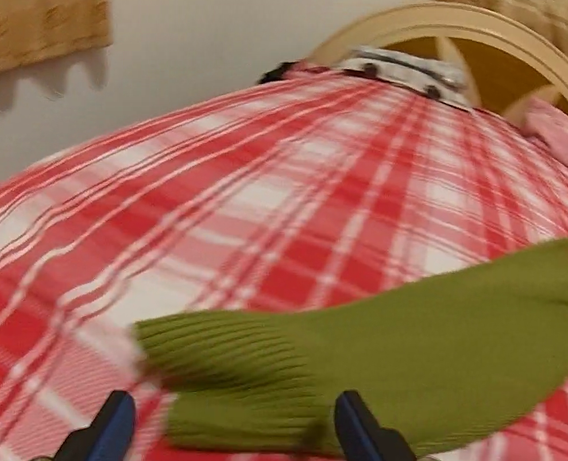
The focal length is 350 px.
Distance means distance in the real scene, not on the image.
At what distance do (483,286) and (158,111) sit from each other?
1.667 m

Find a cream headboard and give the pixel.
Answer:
[501, 28]

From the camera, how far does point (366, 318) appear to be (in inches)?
7.73

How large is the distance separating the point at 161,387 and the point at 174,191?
19.1 cm

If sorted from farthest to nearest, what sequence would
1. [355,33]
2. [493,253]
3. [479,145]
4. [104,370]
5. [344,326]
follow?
[355,33] → [479,145] → [493,253] → [344,326] → [104,370]

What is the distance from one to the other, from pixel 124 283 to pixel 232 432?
115 mm

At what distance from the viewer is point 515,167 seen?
0.662 meters

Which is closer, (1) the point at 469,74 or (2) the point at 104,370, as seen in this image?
(2) the point at 104,370

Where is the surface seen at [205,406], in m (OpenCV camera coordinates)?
(-0.032, 0.072, 0.129)

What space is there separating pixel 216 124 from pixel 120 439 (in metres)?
0.456

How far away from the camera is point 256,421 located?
0.416 feet

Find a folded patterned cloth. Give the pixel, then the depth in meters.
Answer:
[404, 72], 1.331 meters

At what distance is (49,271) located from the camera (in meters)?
0.188

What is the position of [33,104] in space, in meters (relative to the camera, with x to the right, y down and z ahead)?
(-0.832, -0.497, 0.944)

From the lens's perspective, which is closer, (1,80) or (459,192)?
(459,192)

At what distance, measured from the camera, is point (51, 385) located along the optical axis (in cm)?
12.9

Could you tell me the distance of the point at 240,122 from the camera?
50.3cm

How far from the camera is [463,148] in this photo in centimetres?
64.3

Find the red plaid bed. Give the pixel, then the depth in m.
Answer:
[128,258], 0.211 m

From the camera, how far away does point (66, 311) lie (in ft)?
0.544
